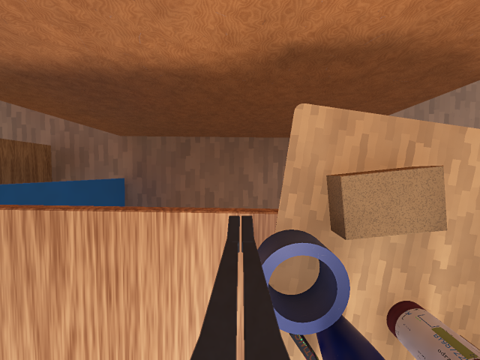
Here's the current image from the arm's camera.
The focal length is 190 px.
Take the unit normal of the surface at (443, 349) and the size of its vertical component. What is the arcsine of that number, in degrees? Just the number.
0
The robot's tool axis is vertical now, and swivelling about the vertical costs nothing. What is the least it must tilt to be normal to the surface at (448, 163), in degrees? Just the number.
0
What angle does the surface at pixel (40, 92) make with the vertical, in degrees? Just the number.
0
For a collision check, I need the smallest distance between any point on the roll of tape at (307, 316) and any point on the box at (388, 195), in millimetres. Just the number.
21
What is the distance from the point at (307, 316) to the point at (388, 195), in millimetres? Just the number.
166
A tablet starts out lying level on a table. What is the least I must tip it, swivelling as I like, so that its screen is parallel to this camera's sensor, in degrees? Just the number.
3
